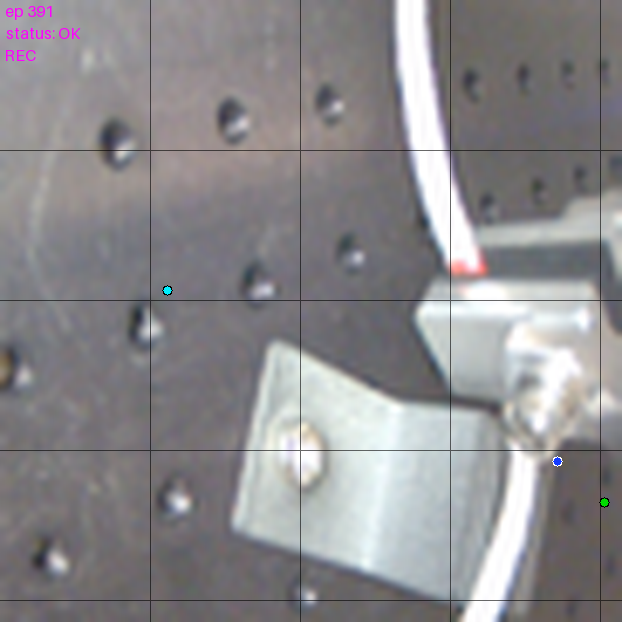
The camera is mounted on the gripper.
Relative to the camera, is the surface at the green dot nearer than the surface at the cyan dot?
no
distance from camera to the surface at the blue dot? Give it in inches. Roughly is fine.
8 inches
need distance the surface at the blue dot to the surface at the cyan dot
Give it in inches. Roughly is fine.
5 inches
